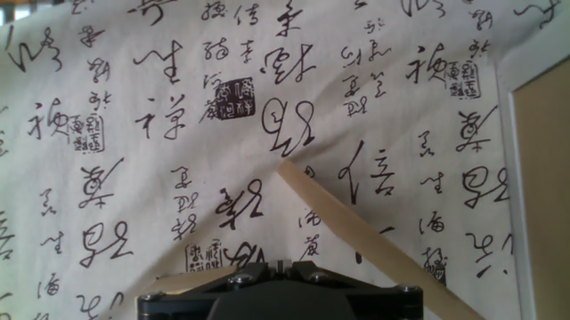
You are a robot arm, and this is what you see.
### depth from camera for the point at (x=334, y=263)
30.6 centimeters

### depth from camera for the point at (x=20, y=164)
31.0 centimeters

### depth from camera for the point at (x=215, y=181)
31.1 centimeters

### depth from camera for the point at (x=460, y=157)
31.8 centimeters

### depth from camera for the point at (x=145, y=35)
32.1 centimeters

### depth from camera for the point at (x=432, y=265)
31.0 centimeters

